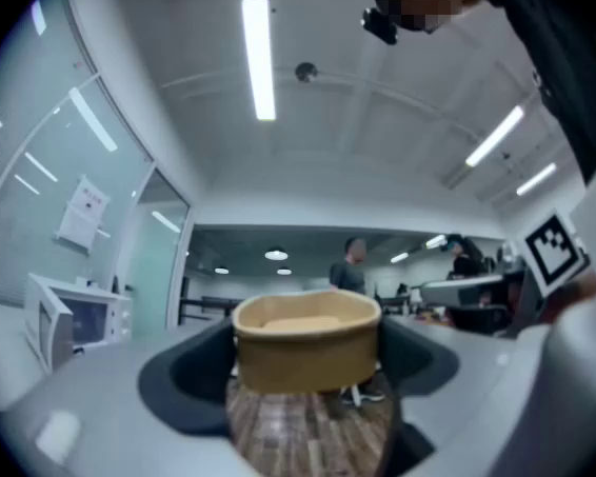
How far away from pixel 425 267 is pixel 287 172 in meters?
7.33

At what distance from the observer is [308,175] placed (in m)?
2.70

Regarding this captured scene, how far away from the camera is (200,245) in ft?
15.57

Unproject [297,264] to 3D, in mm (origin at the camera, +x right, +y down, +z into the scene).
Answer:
(-26, 1156, 6870)

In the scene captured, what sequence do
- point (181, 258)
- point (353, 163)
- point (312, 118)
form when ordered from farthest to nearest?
point (353, 163) → point (312, 118) → point (181, 258)

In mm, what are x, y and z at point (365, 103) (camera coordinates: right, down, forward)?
(1017, -2090, 1892)

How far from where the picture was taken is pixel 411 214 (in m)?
2.58

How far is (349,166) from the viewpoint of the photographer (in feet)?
9.38

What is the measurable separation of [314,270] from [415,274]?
4.81 metres

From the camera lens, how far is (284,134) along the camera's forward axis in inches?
100.78

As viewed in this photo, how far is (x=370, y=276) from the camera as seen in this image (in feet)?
21.27

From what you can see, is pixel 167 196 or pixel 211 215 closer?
pixel 167 196

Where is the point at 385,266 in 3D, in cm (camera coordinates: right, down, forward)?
(405.5, 131.4, 665.5)

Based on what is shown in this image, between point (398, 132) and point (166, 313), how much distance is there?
182.74 inches

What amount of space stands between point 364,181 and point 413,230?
126.5 cm

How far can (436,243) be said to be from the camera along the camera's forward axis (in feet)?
16.82

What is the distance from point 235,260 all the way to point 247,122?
569.2cm

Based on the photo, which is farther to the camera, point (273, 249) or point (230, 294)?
point (230, 294)

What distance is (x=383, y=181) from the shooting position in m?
2.80

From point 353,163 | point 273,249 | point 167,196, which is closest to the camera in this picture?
point 167,196

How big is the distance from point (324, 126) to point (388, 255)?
6.44 m

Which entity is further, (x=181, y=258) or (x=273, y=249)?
(x=273, y=249)

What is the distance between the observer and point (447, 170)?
283.5cm
